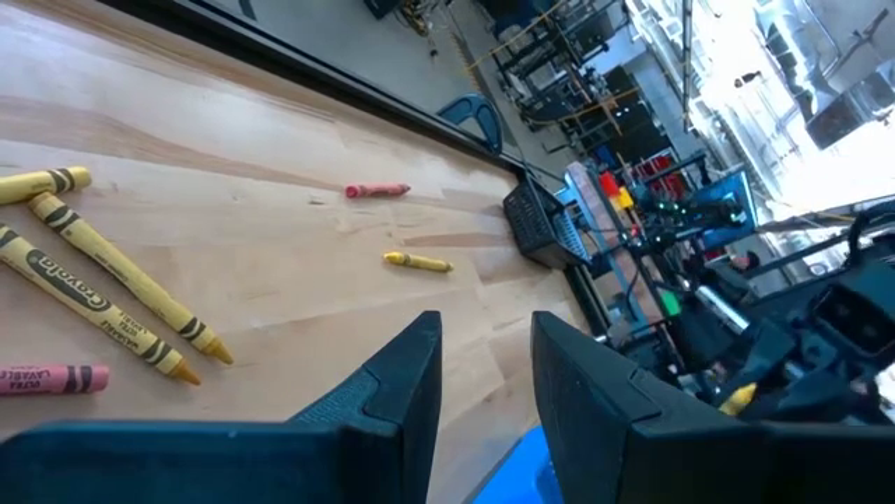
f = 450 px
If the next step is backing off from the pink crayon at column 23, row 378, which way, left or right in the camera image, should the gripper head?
right

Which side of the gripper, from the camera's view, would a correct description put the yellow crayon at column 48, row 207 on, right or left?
left

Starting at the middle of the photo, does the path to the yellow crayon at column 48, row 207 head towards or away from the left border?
towards

